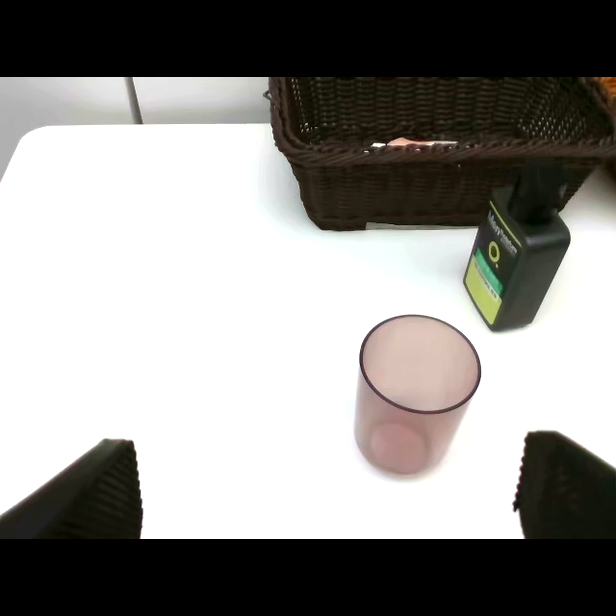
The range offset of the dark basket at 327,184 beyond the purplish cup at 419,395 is 8.2 cm.
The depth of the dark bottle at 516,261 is 40.3 cm.
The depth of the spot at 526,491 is 11.9 cm.
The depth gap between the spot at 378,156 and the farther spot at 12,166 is 13.6 cm.
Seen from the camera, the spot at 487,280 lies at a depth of 45.1 cm.
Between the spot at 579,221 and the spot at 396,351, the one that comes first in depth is the spot at 396,351.
